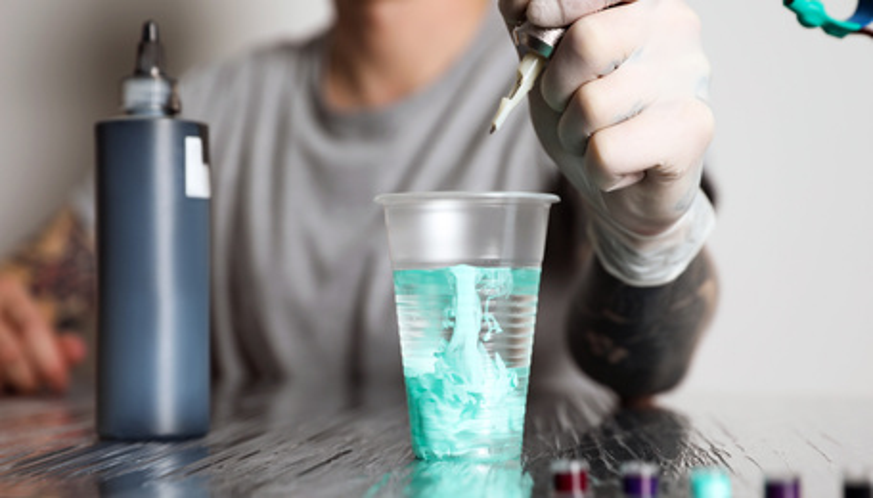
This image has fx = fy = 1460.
The vector from point (862, 305) to the gray t-shirt at (332, 211) has a length of 0.432 meters.
The clear plastic cup at (466, 315) is at a depth of 0.567 meters.
Judging by eye, the gray t-shirt at (332, 211) is 1.083 meters from the camera.
The camera sees point (833, 123) at a depth of 1.155 meters.
